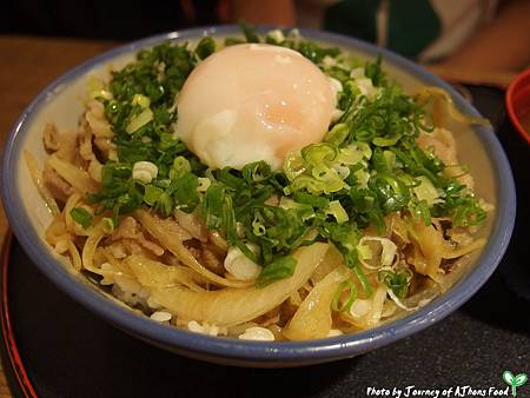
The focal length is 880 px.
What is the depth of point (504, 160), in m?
0.309
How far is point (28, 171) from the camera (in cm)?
30.1
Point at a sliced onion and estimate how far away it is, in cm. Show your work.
Location: (239, 299)
Edge pixels: (173, 313), (322, 259)
Size in the image = √((322 - 173)² + (313 - 259)²) = 158 px
True size ≈ 4.8 cm
Distance from the camera = focal length · true size / size in the image = 880 · 4.8 / 158 = 26.7 cm
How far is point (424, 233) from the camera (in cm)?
28.6
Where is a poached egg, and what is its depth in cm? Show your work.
Location: (253, 106)
Edge pixels: (177, 121), (332, 91)
Size in the image = √((332 - 177)² + (121 - 91)²) = 158 px
True size ≈ 5.2 cm
Distance from the camera = focal length · true size / size in the image = 880 · 5.2 / 158 = 29.0 cm
